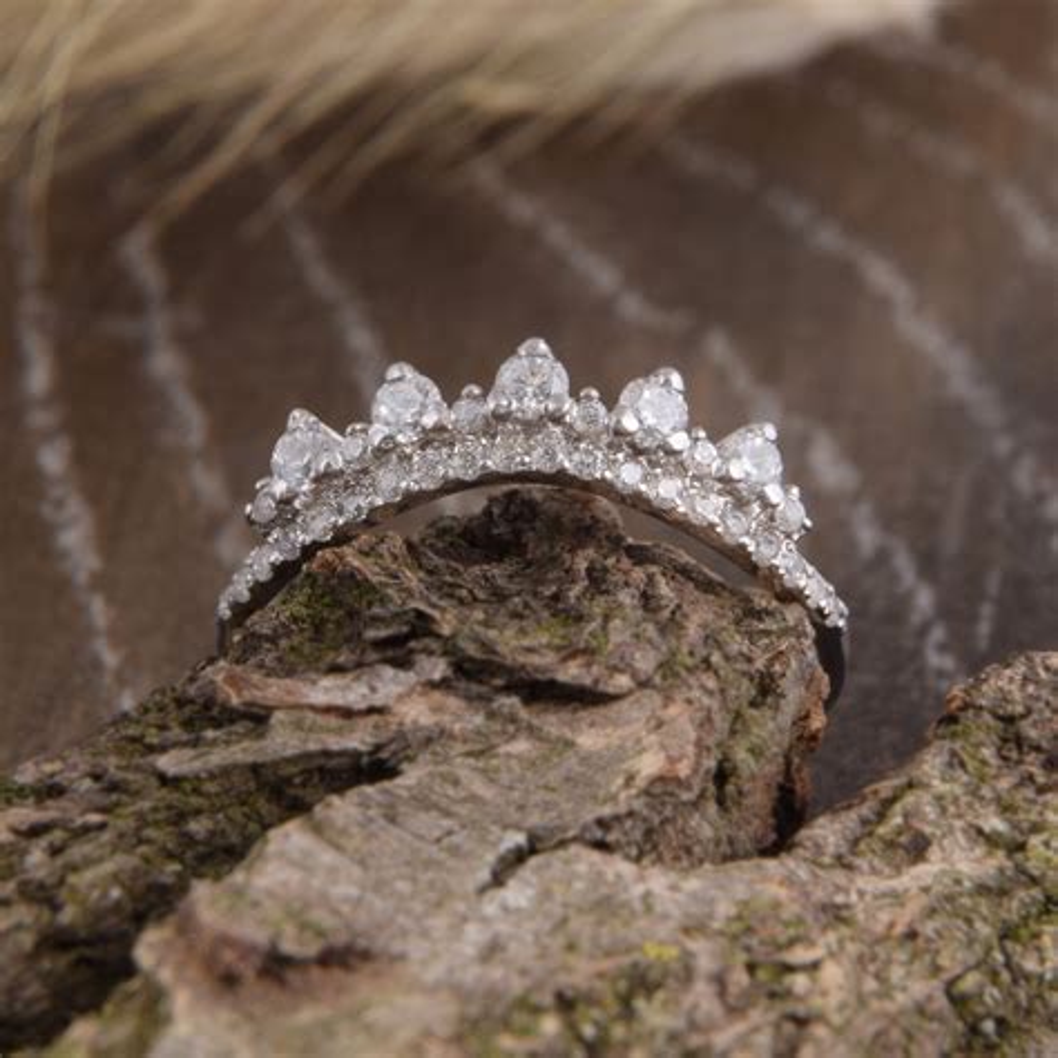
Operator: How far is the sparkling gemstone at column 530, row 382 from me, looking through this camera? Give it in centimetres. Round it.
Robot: 8 cm.
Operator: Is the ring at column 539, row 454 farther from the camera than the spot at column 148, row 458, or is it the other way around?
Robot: The spot at column 148, row 458.
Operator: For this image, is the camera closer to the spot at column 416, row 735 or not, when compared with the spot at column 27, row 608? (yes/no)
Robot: Yes.
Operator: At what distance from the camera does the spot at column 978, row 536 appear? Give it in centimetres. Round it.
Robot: 10 cm.
